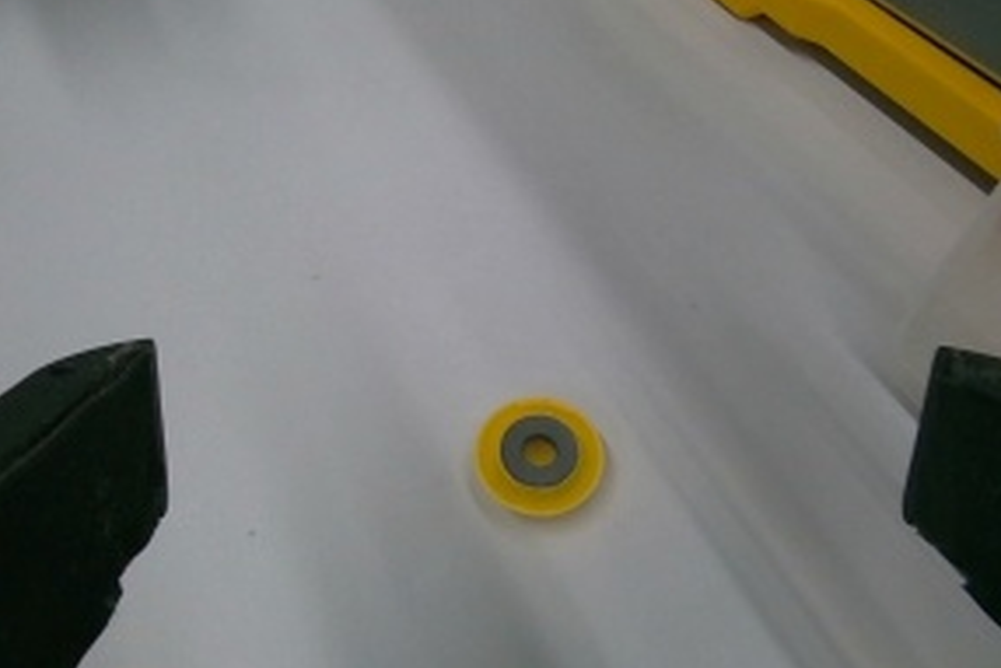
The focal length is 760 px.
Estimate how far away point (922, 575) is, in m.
0.162
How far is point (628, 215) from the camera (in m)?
0.223
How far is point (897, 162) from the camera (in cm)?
23.0
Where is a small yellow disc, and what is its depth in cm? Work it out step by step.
Pixel: (537, 452)
Edges: (477, 458), (603, 458)
Size in pixels = 603 - 477 = 126 px
Physical size ≈ 3.0 cm
Distance from the camera = focal length · physical size / size in pixels = 760 · 3.0 / 126 = 18.1 cm
